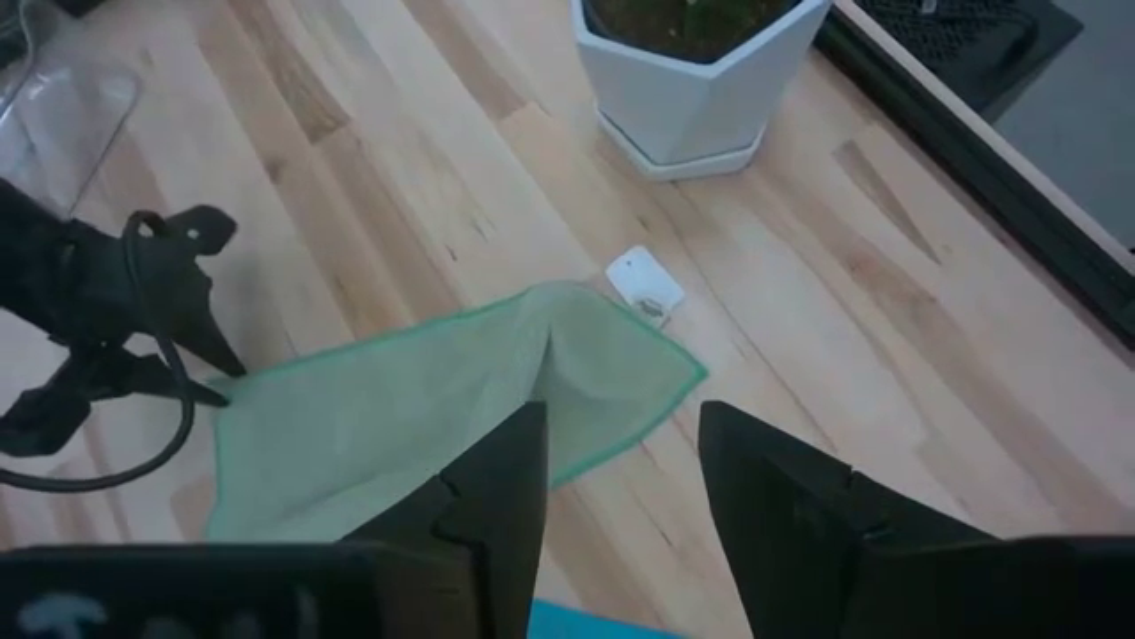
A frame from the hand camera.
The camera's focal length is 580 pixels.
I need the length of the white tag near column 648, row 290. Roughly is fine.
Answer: ~5 cm
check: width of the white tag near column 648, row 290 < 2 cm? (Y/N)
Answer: N
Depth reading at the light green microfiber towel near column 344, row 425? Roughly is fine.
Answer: ~41 cm
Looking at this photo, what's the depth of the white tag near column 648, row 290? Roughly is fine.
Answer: ~40 cm
